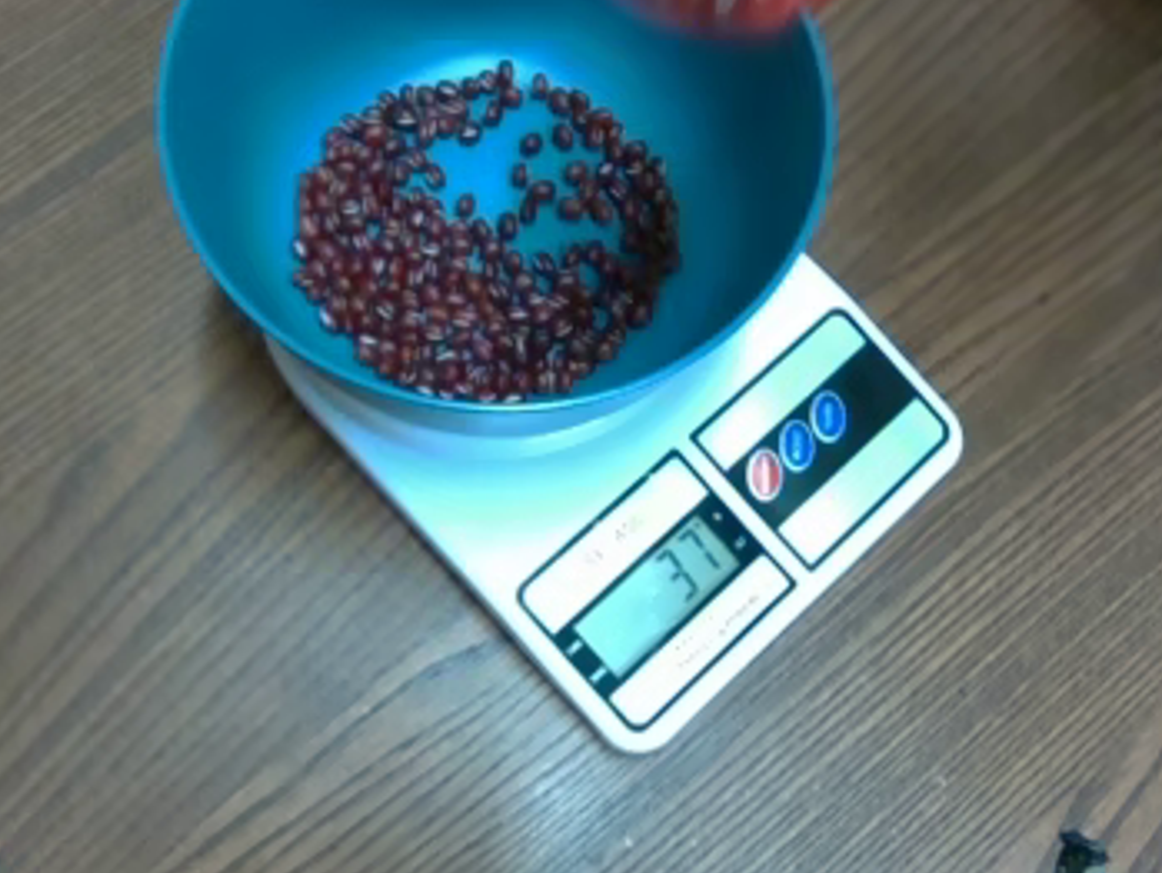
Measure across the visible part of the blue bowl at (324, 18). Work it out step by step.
Real span: about 16.1 cm
Edges: (168, 173), (827, 173)
Apparent span = 827 - 168 = 659 px
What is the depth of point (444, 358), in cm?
31.0
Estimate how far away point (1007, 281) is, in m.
0.374
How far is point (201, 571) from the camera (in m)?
0.335
